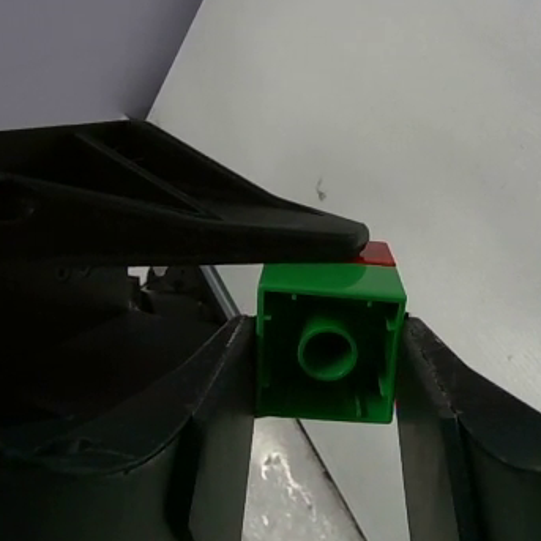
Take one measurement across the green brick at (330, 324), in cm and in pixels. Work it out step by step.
Real size ≈ 3.5 cm
Edge pixels: (326, 418), (333, 264)
Apparent size = √((333 - 326)² + (418 - 264)²) = 154 px
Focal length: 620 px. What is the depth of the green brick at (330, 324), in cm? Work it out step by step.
Distance = focal length · real size / apparent size = 620 · 3.5 / 154 = 14.1 cm
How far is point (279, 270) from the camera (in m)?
0.141
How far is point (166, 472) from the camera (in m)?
0.065
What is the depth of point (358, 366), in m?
0.142
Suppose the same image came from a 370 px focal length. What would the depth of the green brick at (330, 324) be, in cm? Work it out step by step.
Distance = focal length · real size / apparent size = 370 · 3.5 / 154 = 8.4 cm
